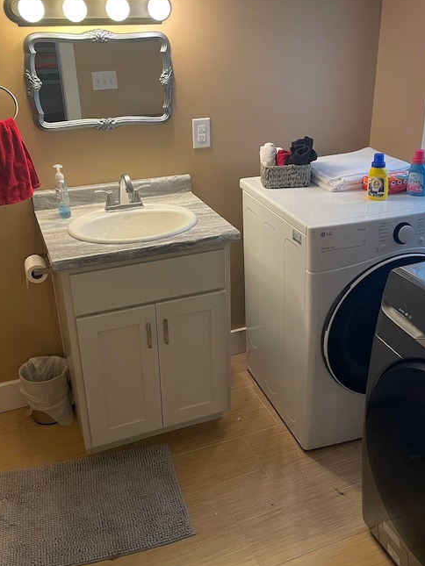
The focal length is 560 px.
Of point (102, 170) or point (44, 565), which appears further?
point (102, 170)

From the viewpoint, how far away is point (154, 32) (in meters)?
2.05

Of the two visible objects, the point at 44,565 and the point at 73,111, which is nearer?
the point at 44,565

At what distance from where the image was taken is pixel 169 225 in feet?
6.94

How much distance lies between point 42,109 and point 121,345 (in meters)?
0.89

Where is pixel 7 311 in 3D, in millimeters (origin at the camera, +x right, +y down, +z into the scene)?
(-825, 113, 2256)

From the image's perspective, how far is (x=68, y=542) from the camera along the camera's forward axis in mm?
1783

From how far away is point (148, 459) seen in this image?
2.10 meters

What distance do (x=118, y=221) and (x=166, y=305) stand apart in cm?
40

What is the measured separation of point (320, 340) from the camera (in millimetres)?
1896

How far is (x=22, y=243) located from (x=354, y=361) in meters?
1.32

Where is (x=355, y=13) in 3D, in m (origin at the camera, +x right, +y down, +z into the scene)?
(0.60, -1.13, 2.33)

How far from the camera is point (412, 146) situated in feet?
7.71

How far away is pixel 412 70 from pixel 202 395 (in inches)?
61.1

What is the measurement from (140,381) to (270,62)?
1.38m

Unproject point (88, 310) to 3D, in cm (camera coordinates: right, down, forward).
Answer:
(-40, 9, 182)

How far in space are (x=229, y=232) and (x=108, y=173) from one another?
24.3 inches

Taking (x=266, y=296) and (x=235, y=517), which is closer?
(x=235, y=517)

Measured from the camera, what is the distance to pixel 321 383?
6.47 ft

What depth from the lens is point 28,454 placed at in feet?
7.05

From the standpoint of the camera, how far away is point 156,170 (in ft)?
7.46
